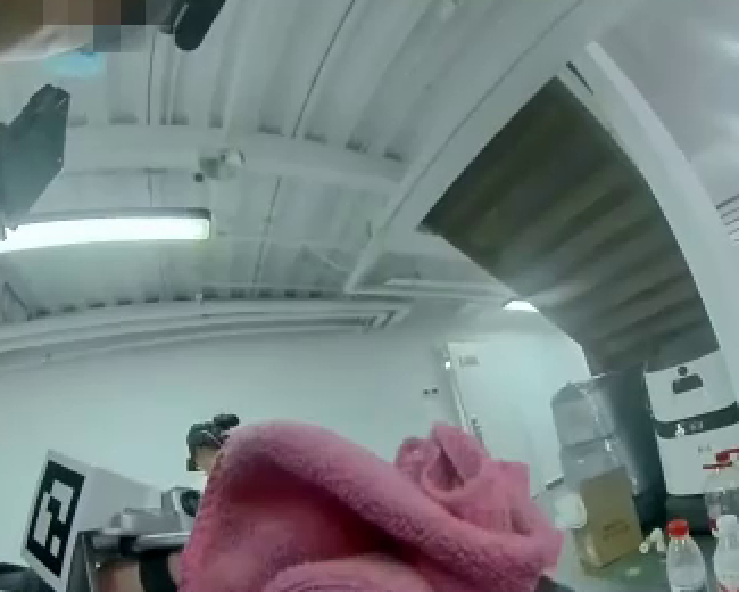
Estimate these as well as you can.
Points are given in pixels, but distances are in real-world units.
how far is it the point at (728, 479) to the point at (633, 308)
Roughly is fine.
~1.8 meters
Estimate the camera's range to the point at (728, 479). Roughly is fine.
~0.8 meters
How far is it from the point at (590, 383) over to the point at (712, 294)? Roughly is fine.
~1.3 meters
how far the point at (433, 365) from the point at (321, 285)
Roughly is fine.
~1.4 meters
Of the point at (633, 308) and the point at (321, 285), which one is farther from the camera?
the point at (321, 285)
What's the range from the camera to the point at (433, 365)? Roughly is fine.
~3.7 meters
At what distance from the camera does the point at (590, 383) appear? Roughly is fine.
~1.9 meters
